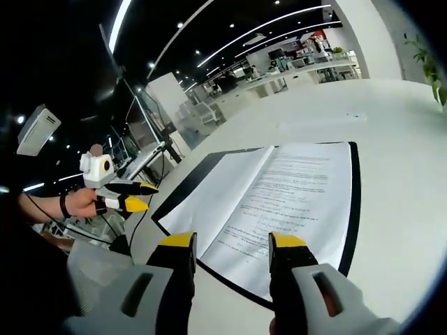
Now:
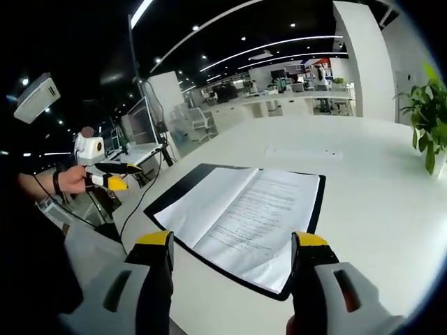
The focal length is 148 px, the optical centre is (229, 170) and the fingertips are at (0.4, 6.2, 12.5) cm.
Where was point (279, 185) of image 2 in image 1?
[302, 161]
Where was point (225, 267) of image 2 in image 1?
[242, 283]
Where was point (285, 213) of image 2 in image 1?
[317, 197]
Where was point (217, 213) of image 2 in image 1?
[228, 210]
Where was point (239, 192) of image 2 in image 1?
[254, 178]
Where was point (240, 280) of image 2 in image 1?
[264, 301]
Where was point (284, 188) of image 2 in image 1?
[310, 164]
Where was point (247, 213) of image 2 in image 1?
[266, 205]
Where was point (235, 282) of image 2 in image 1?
[256, 303]
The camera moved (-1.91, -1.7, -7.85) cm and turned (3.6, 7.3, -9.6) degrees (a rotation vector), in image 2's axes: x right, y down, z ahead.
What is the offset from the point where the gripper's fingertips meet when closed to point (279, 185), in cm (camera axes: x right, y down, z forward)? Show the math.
In image 1: (302, 161)
Lens distortion: small
With the camera's turn undone = (302, 161) rotated by (-3.6, -7.3, 9.6) degrees = (280, 181)
Disparity in y = 181 - 185 = -4 px, too small to triangulate
Estimated depth ≈ 35.2 cm
Right of the camera ≈ 12.4 cm
Down from the camera ≈ 3.7 cm
Offset = (right, down, depth) - fingertips = (12.4, 3.7, 35.2) - (0.4, 6.2, 12.5) = (12.0, -2.5, 22.7) cm
Is that point where the fingertips would close? no
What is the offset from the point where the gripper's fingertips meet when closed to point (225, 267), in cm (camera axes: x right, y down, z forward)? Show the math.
In image 1: (242, 283)
Lens distortion: too large to triangulate
Estimated depth ≈ 20.8 cm
Right of the camera ≈ -0.6 cm
Down from the camera ≈ 16.2 cm
Offset = (right, down, depth) - fingertips = (-0.6, 16.2, 20.8) - (0.4, 6.2, 12.5) = (-1.0, 10.0, 8.3) cm
Is that point where the fingertips would close? no
